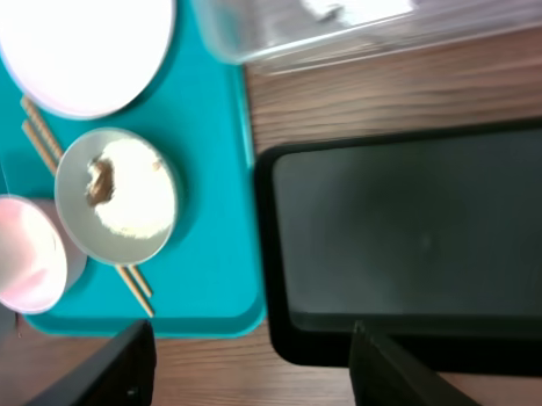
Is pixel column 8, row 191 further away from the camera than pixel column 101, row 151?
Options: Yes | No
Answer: Yes
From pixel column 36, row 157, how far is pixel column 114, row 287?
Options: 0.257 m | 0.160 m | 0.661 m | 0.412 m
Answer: 0.160 m
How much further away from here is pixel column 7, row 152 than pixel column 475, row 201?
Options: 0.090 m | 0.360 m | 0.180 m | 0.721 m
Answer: 0.090 m
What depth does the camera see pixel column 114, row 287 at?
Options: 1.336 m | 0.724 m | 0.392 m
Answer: 0.392 m
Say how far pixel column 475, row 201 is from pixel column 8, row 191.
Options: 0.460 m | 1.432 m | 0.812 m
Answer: 0.460 m
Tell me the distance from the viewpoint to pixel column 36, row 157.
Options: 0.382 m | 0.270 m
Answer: 0.382 m
